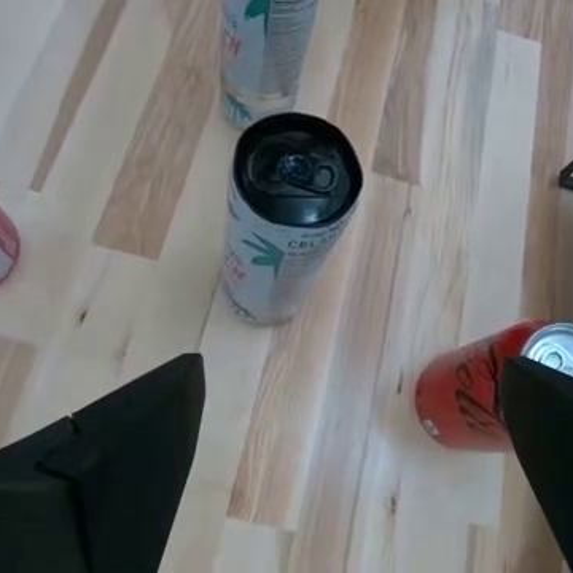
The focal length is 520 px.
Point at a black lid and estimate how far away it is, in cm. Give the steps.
Location: (298, 180)
Opposite edges: (234, 165), (360, 173)
Size in the image = sqrt((360 - 234)^2 + (173 - 165)^2) = 126 px
Real size: about 5.2 cm
Distance from the camera = focal length * real size / size in the image = 520 * 5.2 / 126 = 21.5 cm
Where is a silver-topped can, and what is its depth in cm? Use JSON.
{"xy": [266, 24], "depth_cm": 29.4}
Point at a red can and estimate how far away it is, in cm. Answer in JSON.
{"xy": [457, 406], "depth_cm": 28.5}
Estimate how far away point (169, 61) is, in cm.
40.1
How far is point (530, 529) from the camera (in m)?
0.337
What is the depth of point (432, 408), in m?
0.316
